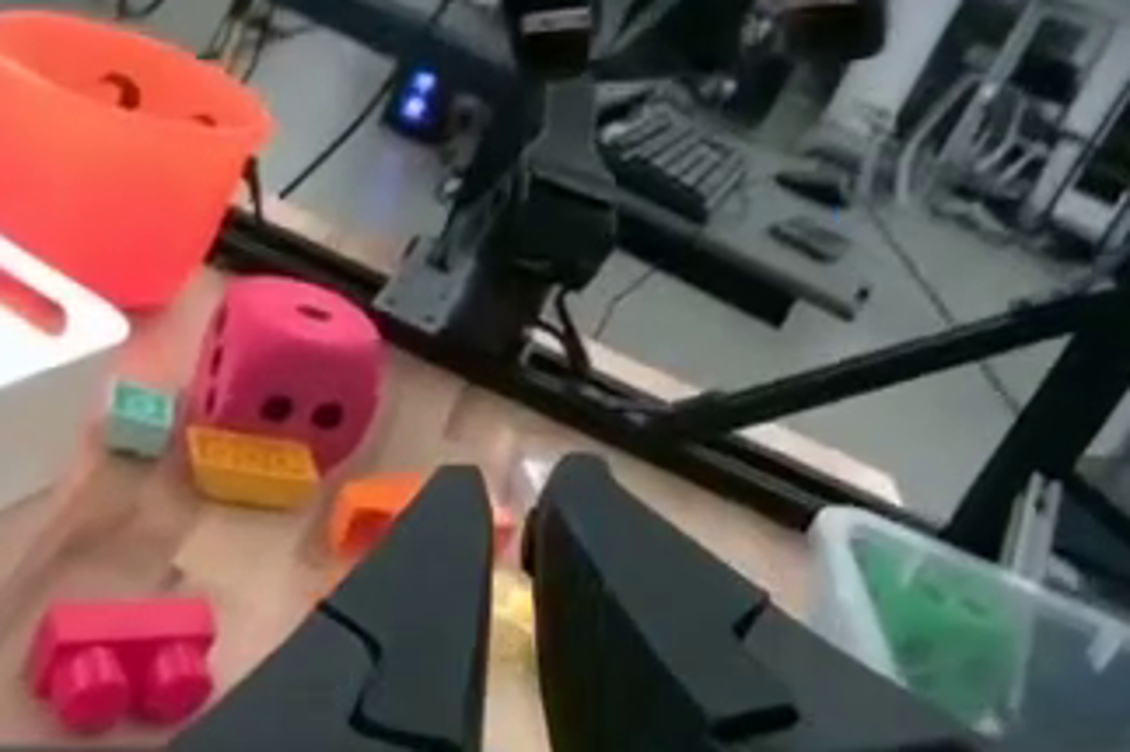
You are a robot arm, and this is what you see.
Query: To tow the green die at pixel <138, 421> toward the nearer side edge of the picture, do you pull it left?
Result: Yes.
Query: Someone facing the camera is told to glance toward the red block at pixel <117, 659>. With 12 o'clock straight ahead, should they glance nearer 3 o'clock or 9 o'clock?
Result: 3 o'clock.
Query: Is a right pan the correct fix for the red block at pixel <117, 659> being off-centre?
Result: No.
